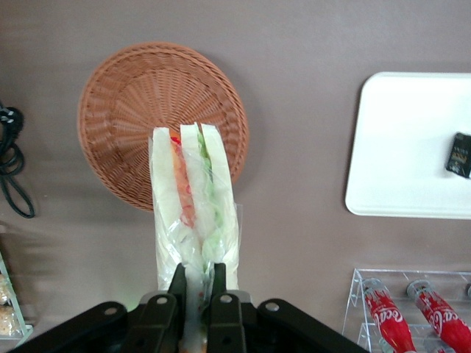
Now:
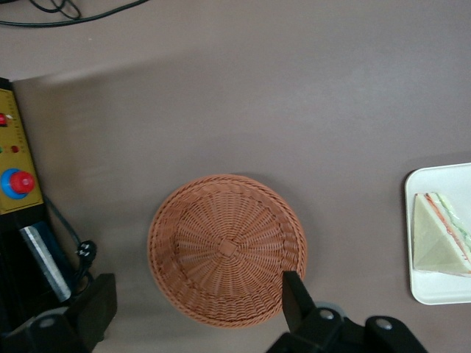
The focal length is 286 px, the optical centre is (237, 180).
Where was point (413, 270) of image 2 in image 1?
[351, 180]
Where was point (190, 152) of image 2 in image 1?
[135, 16]
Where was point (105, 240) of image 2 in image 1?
[34, 109]
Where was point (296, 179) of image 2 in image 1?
[250, 67]
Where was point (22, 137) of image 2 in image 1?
out of view
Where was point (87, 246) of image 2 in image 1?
[11, 113]
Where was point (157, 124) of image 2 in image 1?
out of view
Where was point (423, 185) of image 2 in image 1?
[380, 93]
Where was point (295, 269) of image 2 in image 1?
[233, 161]
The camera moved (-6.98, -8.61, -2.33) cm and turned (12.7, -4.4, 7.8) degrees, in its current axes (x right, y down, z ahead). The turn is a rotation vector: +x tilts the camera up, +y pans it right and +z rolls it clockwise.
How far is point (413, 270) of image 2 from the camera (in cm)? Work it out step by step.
In image 1: (351, 180)
Lens distortion: small
With the camera's turn undone = (351, 180) rotated by (-12.7, 4.4, -7.8) degrees = (383, 227)
Shift in y = 227 - 270 = -43 px
Pixels from centre = 227 - 180 = 47 px
Depth = (focal length × move down - pixels from centre × move ahead) / shift = (286 × (-8.61) - 47 × (-2.33)) / (-43) = (-2462.46 - (-109.51)) / (-43) = -2352.95 / (-43) = 54.7 cm
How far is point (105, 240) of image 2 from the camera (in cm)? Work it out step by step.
In image 1: (34, 109)
Lens distortion: small
With the camera's turn undone = (34, 109) rotated by (-12.7, 4.4, -7.8) degrees = (66, 200)
Shift in y = 200 - 240 = -40 px
Pixels from centre = 200 - 180 = 20 px
Depth = (focal length × move down - pixels from centre × move ahead) / shift = (286 × (-8.61) - 20 × (-2.33)) / (-40) = (-2462.46 - (-46.6)) / (-40) = -2415.86 / (-40) = 60.4 cm
